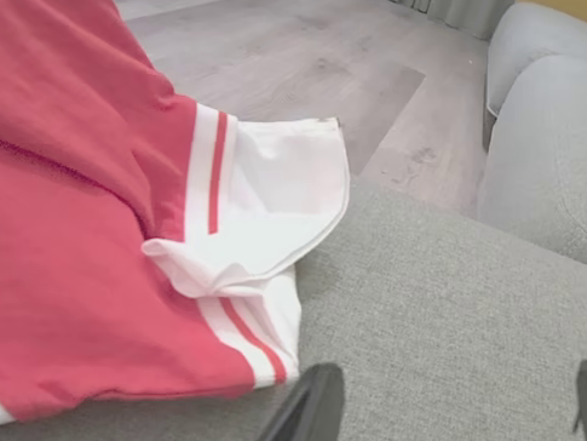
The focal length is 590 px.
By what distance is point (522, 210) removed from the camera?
69.1cm

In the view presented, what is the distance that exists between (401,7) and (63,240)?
135.68 inches

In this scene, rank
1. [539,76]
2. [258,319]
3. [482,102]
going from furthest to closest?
[482,102]
[539,76]
[258,319]

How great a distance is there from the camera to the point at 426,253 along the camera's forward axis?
32.0 centimetres

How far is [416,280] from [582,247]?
13.72 inches

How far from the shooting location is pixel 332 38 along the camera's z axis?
2.349 m

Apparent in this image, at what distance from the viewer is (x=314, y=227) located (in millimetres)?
265

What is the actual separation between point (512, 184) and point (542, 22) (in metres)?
1.418

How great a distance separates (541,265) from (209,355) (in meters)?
0.246

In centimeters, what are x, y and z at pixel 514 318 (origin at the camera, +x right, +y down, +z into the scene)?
(10.8, 4.6, 27.8)

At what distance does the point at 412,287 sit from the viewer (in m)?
0.283

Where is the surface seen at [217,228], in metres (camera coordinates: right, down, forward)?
(-0.030, 0.004, 0.270)

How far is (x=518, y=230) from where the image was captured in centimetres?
65.1

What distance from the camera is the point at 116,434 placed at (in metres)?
0.183

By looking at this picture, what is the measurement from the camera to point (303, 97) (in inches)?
66.47

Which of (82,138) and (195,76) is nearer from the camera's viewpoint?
(82,138)

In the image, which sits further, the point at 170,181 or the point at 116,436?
the point at 170,181

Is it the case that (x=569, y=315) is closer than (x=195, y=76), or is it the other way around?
(x=569, y=315)

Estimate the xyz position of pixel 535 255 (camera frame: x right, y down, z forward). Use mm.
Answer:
(158, 19, 373)

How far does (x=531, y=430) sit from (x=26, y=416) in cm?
16.5

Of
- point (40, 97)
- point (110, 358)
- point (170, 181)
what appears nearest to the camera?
point (110, 358)

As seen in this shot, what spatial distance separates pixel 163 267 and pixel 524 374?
0.490ft

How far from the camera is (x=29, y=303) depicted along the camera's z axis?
0.594 feet
